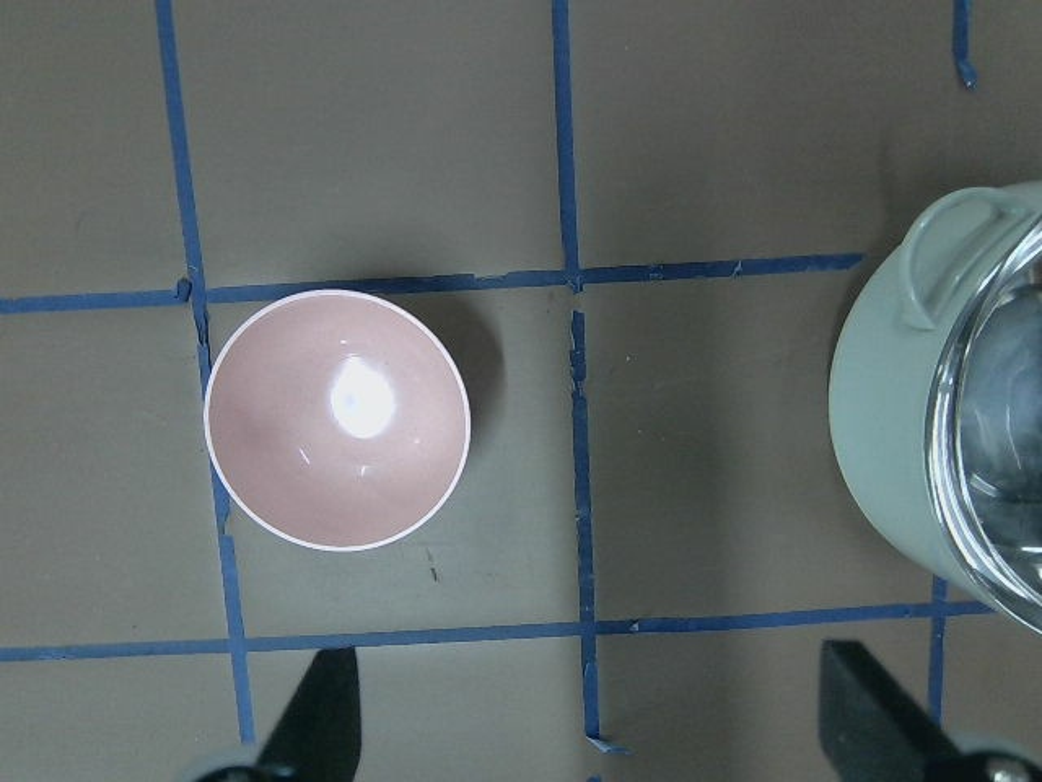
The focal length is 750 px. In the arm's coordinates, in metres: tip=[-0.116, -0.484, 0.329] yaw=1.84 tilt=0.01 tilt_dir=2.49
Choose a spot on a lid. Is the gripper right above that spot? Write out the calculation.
Lid: pixel (985, 406)
Going straight down, the gripper lands at: (543, 427)
Gap right in the image ≈ 0.264 m
Gap up in the image ≈ 0.012 m
Image right, in the arm's axes = (cos(yaw), sin(yaw)) = (cos(1.84), sin(1.84)) = (-0.266, 0.964)
Image up, in the arm's axes = (-sin(yaw), cos(yaw)) = (-0.964, -0.266)
Move = gap right · image right + gap up · image up = 0.264 · (-0.266, 0.964) + 0.012 · (-0.964, -0.266) = (-0.082, 0.251) m
Goal = tip + move = (-0.116, -0.484) + (-0.082, 0.251) = (-0.198, -0.233) m
Distance to move = √((-0.082)² + 0.251²) = 0.264 m
Lined up (within 0.02 m)? 0.264 ≥ 0.02, so no
